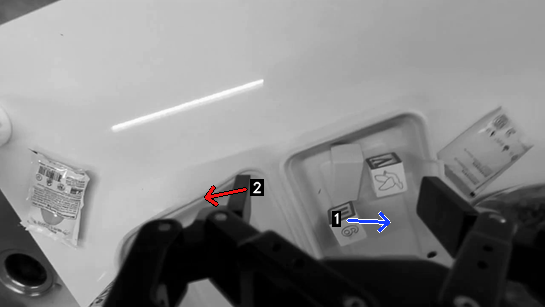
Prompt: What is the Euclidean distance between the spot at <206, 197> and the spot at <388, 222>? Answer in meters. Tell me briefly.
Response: Straight line: 0.209 meters.

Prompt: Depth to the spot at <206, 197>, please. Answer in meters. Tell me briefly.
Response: Close to 0.349 meters.

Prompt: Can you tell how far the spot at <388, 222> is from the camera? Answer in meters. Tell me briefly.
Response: Approximately 0.356 meters.

